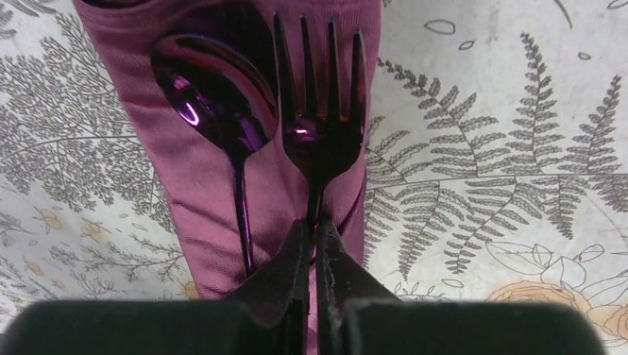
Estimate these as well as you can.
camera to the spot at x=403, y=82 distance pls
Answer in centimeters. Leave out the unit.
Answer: 12.9
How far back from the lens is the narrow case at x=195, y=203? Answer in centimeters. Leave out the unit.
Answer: 16.8
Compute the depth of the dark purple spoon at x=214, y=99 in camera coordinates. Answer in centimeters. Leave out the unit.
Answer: 12.4
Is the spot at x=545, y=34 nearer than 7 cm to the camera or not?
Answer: no
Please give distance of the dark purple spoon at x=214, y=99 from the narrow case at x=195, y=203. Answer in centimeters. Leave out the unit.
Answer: 5.8
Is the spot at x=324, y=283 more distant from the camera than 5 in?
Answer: no
